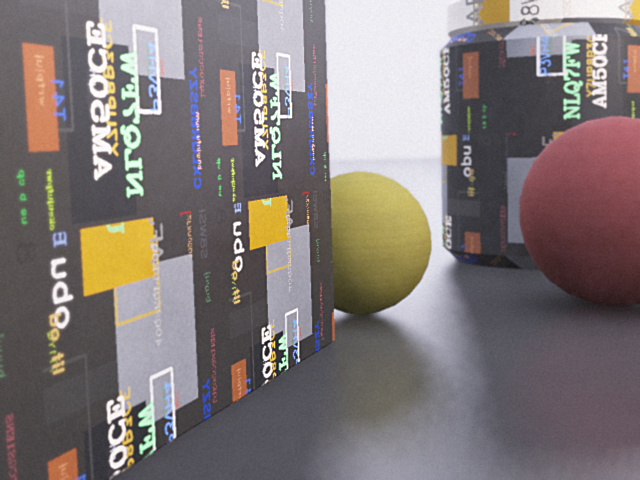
Operator: If you stretched a string from the spot at pixel (266, 71) straight to the jar at (522, 105), how long would it be? Use centimetres. A rough figure will do. Answer in a sentence.
Robot: That's roughly 18 cm.
Operator: Give the depth of the ball at (587, 211) relative to the camera. Use centimetres. A rough figure will do. Tell me briefly.
Robot: Estimated at 26 cm.
Operator: Which of these two is further from the camera: the jar at (522, 105), the spot at pixel (112, 189)? Answer in a sentence.
Robot: The more distant is the jar at (522, 105).
Operator: In three-dimensional space, how far apart are the ball at (587, 211) and the spot at pixel (276, 442)? Use centimetres. A rough figure will do. Answer in a sentence.
Robot: My estimate is 13 cm.
Operator: At what distance from the camera does the spot at pixel (426, 209) appear? Use centimetres. A rough figure will do. Tell me briefly.
Robot: Roughly 69 cm.
Operator: Is the spot at pixel (276, 442) less than 21 cm away from where the picture was taken?
Robot: yes
Operator: How far into the scene is the spot at pixel (437, 215), counting from the camera? Use centimetres. A rough figure will do. Tell me briefly.
Robot: Roughly 63 cm from the viewpoint.
